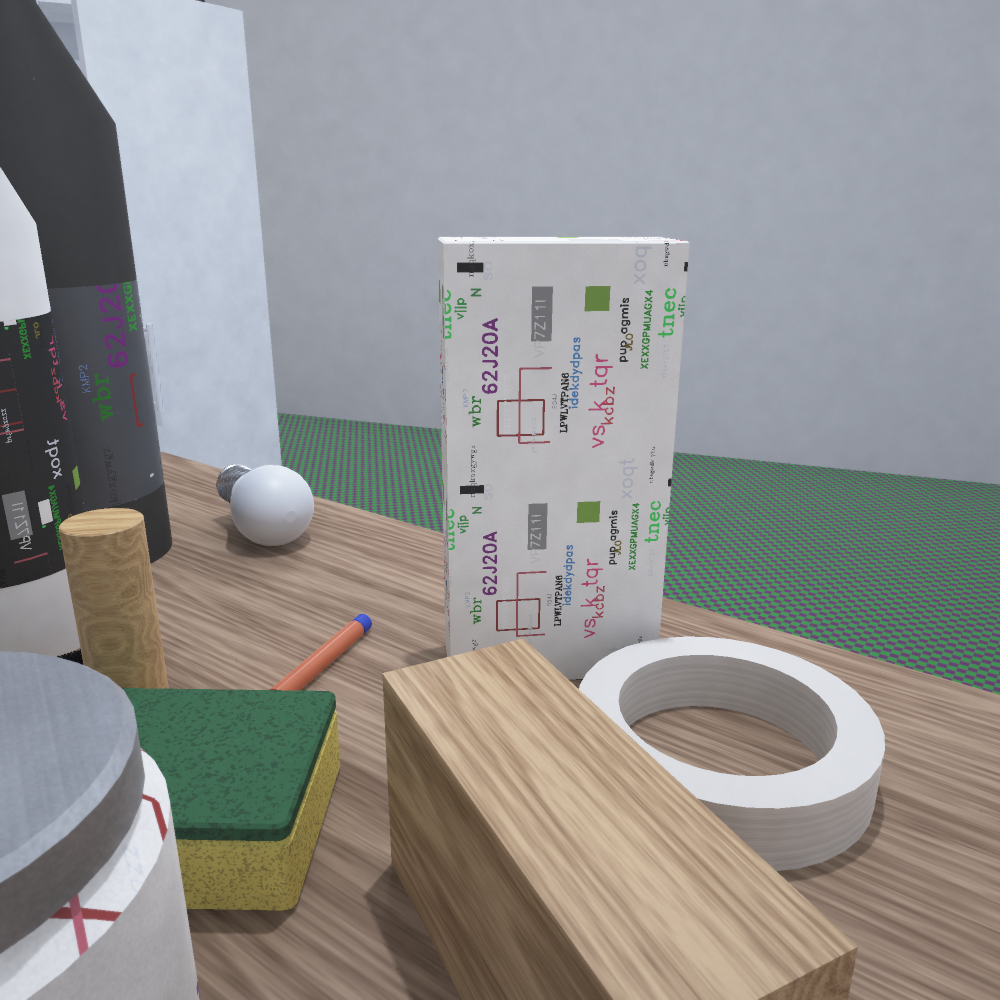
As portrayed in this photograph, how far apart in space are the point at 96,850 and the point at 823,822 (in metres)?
0.211

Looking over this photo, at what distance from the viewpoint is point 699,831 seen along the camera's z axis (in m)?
0.181

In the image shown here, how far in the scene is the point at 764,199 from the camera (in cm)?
269.0

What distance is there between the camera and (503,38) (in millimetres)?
2808

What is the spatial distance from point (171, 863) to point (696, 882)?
101 millimetres

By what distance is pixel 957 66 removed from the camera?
7.910 feet

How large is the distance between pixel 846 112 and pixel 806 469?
1.114m

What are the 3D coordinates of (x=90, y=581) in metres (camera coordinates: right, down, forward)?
(-0.140, 0.028, 0.288)

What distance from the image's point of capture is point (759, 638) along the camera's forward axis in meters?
0.401

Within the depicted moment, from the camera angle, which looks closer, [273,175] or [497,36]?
[497,36]

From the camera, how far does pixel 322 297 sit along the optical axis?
3.344 m

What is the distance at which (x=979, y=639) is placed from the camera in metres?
1.747

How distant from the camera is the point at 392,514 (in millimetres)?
2430

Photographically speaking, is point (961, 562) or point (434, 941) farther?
point (961, 562)

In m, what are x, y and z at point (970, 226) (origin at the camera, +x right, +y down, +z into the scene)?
(1.411, -0.820, 2.522)

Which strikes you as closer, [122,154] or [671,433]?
[671,433]

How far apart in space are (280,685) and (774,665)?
198 millimetres
